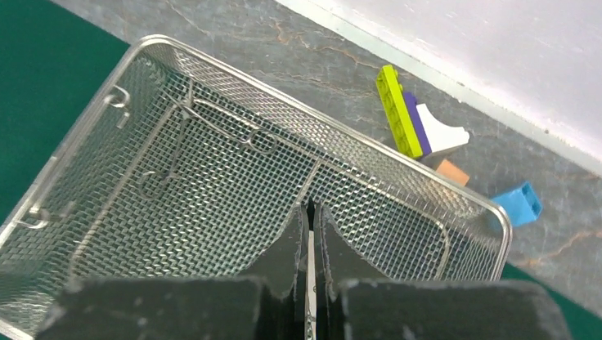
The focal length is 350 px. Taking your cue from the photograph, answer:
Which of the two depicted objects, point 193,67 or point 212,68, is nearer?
point 212,68

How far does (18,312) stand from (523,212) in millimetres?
420

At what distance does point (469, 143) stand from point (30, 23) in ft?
1.558

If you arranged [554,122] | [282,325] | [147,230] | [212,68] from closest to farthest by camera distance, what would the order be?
[282,325], [212,68], [147,230], [554,122]

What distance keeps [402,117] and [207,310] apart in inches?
12.79

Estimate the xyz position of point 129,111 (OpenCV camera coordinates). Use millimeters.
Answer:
(-151, -52, 319)

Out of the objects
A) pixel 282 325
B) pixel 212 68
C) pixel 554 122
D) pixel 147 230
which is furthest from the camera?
pixel 554 122

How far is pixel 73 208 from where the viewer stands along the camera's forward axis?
0.307m

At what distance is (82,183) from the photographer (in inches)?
11.95

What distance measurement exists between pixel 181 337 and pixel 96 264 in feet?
1.142

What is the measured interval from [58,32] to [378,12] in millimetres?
334

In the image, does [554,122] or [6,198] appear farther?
[554,122]

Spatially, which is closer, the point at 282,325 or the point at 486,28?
the point at 282,325

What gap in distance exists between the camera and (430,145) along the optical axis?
12.89 inches

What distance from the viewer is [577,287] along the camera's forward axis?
332 mm

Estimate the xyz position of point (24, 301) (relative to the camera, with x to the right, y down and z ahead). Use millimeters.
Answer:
(-218, 104, 285)

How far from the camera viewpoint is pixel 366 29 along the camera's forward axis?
1.279 ft

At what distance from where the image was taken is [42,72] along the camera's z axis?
36.8 centimetres

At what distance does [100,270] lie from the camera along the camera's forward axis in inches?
12.71

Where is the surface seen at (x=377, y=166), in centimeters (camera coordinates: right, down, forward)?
(7.0, -0.3, 32.2)

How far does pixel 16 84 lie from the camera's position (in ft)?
1.195

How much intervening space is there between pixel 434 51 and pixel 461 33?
0.135 ft

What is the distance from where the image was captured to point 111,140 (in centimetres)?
31.3
